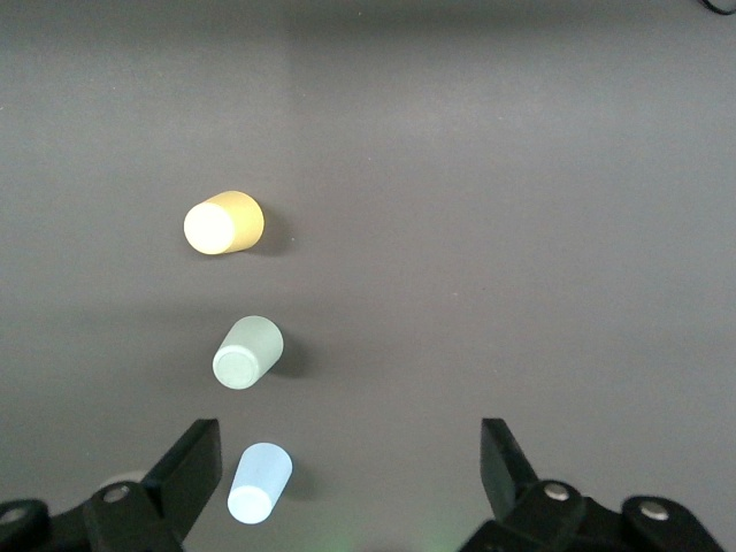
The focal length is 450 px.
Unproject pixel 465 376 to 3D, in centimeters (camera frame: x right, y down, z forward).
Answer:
(12.9, 13.6, 61.1)

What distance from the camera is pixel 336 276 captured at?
58.1 cm

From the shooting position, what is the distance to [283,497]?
26.10 inches

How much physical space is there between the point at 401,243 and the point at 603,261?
0.852ft

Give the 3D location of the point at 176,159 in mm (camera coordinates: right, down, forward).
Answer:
(-242, -147, 550)

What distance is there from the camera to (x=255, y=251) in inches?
22.68

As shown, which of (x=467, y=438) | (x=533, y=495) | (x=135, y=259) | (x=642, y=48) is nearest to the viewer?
(x=533, y=495)

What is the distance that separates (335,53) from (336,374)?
40.7 centimetres

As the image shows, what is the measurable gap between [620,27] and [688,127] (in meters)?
0.144

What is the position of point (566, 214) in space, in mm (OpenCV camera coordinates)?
(245, -79, 555)

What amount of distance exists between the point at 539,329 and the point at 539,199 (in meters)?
0.172

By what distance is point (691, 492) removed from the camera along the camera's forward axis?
646mm

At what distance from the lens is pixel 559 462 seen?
0.639 m

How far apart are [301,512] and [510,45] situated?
2.282 ft

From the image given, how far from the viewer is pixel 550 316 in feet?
1.928

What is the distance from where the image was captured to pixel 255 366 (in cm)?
52.3

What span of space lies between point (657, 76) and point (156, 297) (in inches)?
26.72

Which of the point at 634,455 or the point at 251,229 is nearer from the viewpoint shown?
the point at 251,229

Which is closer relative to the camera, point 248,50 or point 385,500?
point 248,50

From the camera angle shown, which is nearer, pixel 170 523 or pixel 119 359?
pixel 170 523

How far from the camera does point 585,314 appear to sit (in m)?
0.585

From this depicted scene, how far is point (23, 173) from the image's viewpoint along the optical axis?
558 mm

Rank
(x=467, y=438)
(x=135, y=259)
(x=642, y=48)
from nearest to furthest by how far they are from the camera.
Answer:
(x=642, y=48) → (x=135, y=259) → (x=467, y=438)
